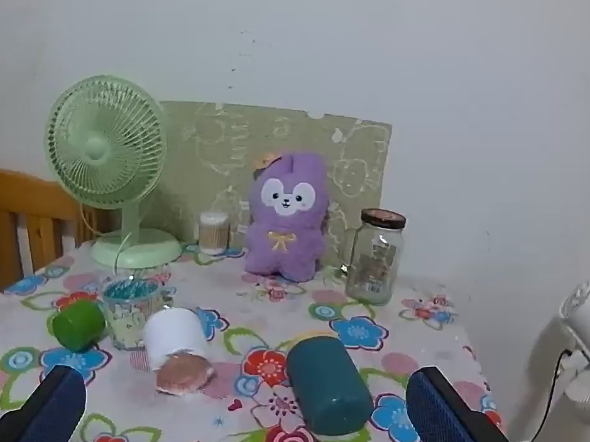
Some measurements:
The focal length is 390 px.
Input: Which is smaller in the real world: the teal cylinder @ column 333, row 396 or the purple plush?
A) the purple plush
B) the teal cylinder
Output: B) the teal cylinder
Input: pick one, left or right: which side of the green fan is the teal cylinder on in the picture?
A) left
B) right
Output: B) right
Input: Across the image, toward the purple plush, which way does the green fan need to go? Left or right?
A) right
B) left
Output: A) right
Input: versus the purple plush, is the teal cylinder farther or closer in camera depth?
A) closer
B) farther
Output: A) closer
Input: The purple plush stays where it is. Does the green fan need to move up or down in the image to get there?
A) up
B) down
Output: B) down
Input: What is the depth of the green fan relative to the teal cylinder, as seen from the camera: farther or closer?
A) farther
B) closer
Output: A) farther
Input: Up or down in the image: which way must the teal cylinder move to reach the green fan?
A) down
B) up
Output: B) up
